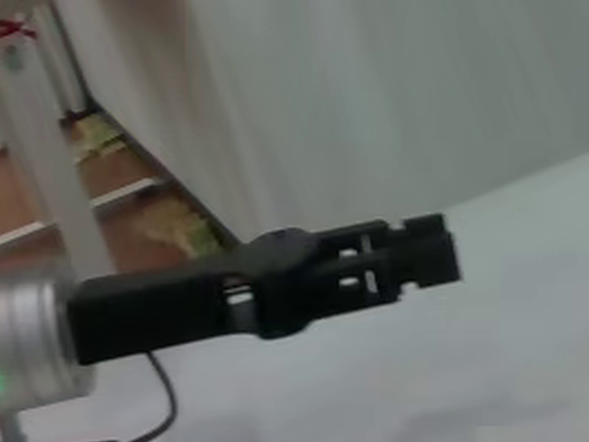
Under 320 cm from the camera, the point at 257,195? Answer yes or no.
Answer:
Yes.
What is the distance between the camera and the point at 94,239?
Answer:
Its depth is about 229.8 cm.
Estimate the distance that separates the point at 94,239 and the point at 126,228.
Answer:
approx 61.5 cm
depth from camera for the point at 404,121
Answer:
141.0 cm, roughly.
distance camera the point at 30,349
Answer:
Close to 51.6 cm.
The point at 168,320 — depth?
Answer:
Maybe 52.4 cm.
